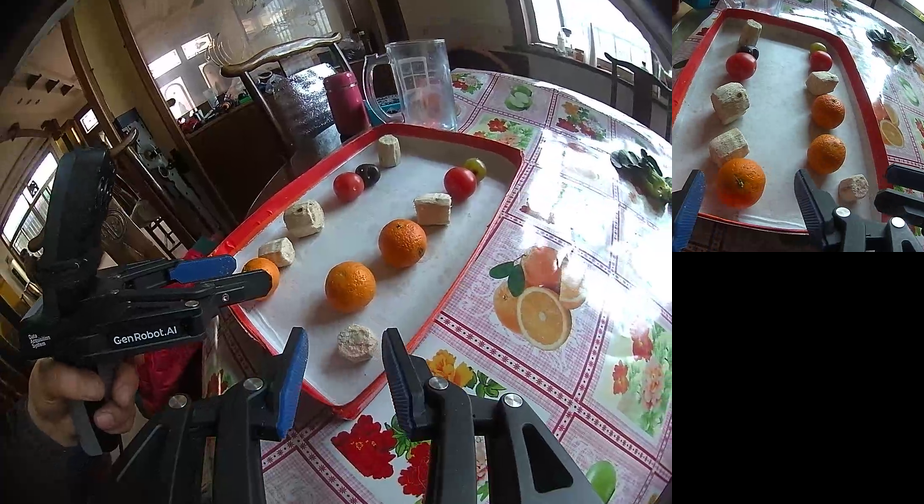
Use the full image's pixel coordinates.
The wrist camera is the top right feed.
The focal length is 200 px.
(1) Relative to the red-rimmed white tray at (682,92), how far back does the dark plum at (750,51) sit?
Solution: Around 60 millimetres.
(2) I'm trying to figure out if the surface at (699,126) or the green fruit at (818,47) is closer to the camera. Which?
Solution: The surface at (699,126).
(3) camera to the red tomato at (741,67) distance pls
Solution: Around 198 millimetres.
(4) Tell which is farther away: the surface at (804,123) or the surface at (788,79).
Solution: The surface at (788,79).
